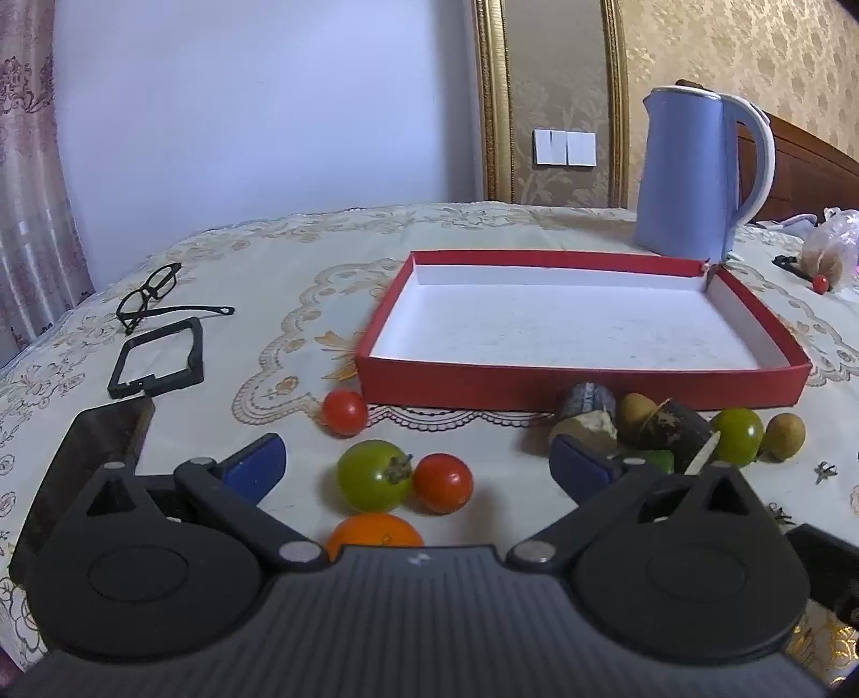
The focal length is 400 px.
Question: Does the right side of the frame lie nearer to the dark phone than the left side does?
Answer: no

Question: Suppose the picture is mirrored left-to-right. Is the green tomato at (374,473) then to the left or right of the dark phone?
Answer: left

